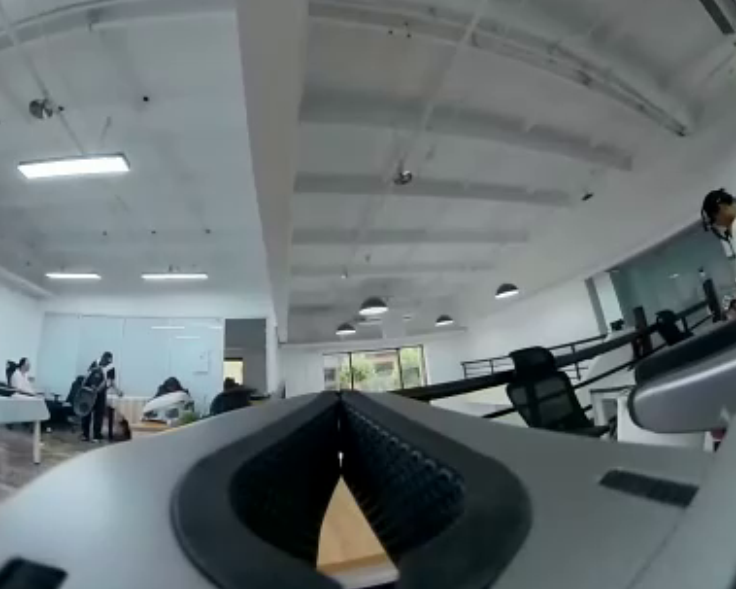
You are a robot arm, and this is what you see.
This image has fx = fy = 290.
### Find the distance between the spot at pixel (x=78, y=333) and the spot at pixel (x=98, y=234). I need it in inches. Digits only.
89.1

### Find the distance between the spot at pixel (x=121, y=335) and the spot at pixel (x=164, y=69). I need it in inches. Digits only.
209.4

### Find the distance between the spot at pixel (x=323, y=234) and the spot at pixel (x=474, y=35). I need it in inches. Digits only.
157.4

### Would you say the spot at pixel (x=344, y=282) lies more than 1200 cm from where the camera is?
no

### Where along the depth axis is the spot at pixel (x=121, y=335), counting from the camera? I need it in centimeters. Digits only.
486.5

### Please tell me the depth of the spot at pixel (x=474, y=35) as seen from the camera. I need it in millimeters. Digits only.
1857

